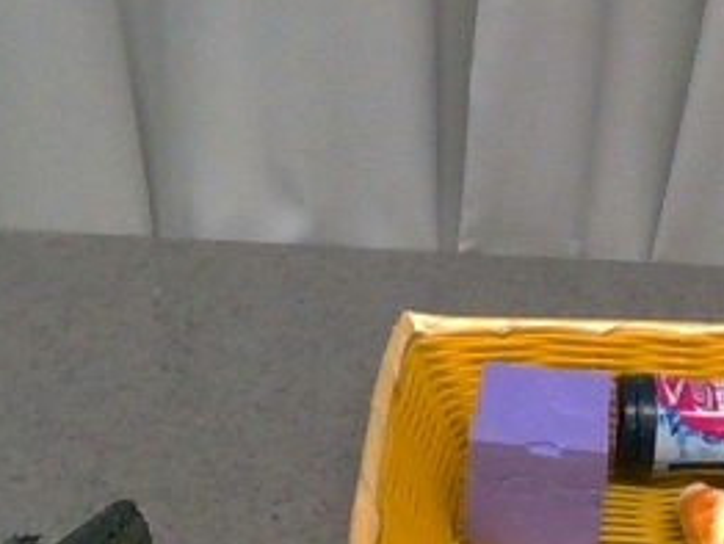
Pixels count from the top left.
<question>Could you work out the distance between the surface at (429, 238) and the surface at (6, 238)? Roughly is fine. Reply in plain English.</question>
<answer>27 cm or so.</answer>
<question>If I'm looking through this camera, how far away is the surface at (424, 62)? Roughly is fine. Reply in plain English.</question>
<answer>65 cm from the camera.</answer>
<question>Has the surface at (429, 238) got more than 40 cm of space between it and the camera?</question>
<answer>Yep</answer>
